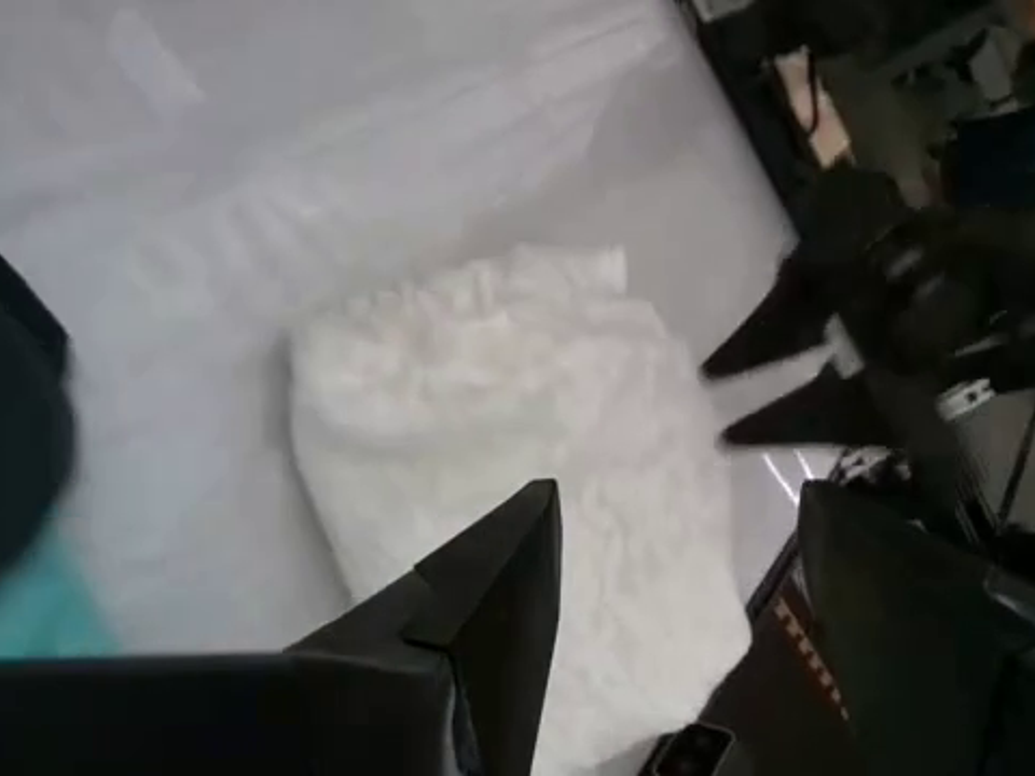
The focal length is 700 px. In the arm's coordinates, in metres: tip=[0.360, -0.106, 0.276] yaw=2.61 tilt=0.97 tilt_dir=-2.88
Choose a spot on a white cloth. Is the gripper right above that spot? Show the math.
White cloth: pixel (492, 376)
Spot straight below the gripper: (178, 568)
Offset right in the image ≈ 0.149 m
Offset up in the image ≈ 0.117 m
Image right, in the arm's axes = (cos(yaw), sin(yaw)) = (cos(2.61), sin(2.61)) = (-0.862, 0.507)
Image up, in the arm's axes = (-sin(yaw), cos(yaw)) = (-0.507, -0.862)
Move = offset right × image right + offset up × image up = 0.149 × (-0.862, 0.507) + 0.117 × (-0.507, -0.862) = (-0.188, -0.025) m
Target = tip + move = (0.360, -0.106) + (-0.188, -0.025) = (0.172, -0.131) m
Distance to move = √((-0.188)² + (-0.025)²) = 0.190 m
Lined up (within 0.02 m)? 0.190 ≥ 0.02, so no
